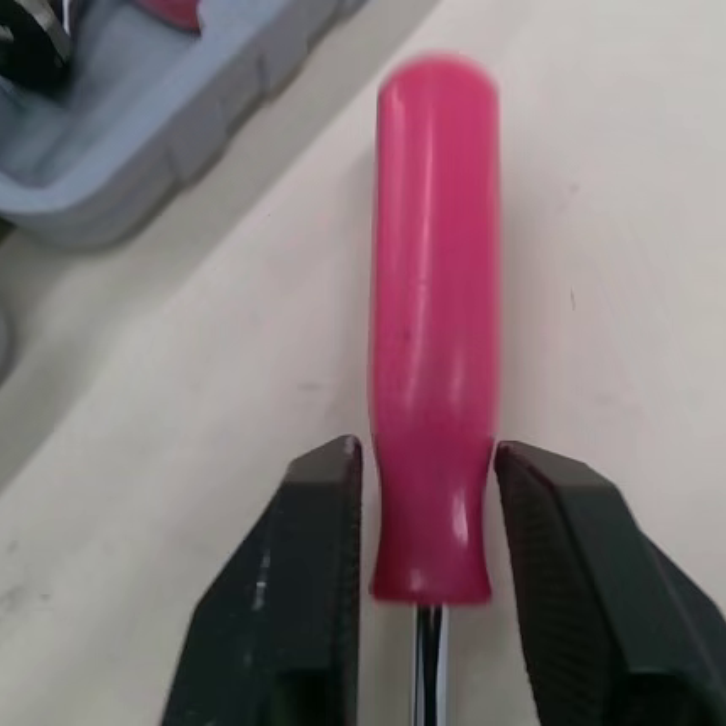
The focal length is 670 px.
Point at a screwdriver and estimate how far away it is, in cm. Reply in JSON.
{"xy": [433, 338], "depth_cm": 10.1}
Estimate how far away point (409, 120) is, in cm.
10.9
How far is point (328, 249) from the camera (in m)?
0.12
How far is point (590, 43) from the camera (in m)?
0.13
